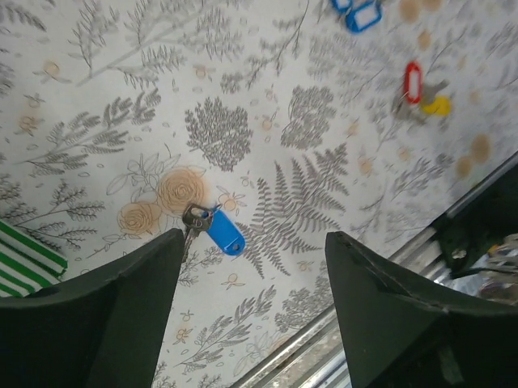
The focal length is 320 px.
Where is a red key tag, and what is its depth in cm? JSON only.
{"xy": [413, 81], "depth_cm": 34.9}
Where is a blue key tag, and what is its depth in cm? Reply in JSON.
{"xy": [224, 233], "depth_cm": 27.6}
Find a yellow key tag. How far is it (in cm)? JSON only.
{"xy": [438, 105], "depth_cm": 36.9}
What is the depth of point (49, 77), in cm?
22.1
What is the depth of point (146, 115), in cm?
24.8
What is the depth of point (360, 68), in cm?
32.5
